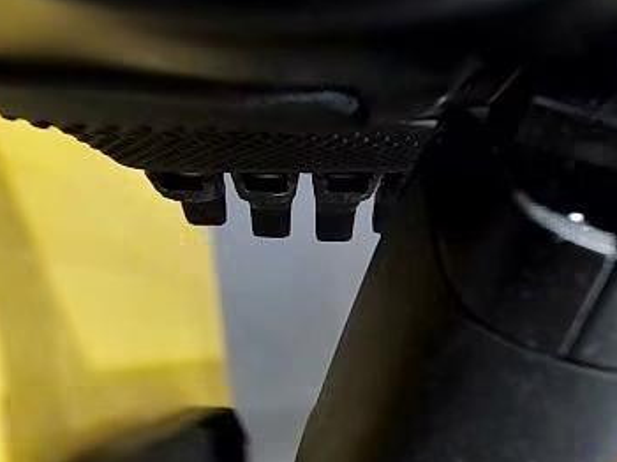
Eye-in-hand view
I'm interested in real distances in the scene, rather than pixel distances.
Input: how far the spot at <133, 81> from the spot at <411, 223>
Output: roughly 3.5 centimeters
Input: how far the spot at <378, 314> from the spot at <390, 445>
Output: roughly 1.7 centimeters
Input: how far the spot at <124, 122> from the spot at <431, 267>
Output: roughly 4.2 centimeters
Input: How far back from the lens is the spot at <431, 267>?
Output: Somewhere near 6.0 centimeters.
Input: Depth reading at the spot at <378, 314>?
Output: Maybe 6.9 centimeters.
Input: Let me know the depth of the spot at <334, 113>.
Output: Roughly 6.5 centimeters from the viewpoint.
Input: Along the viewing direction, how far away is the spot at <411, 223>?
Output: It's 6.4 centimeters away.
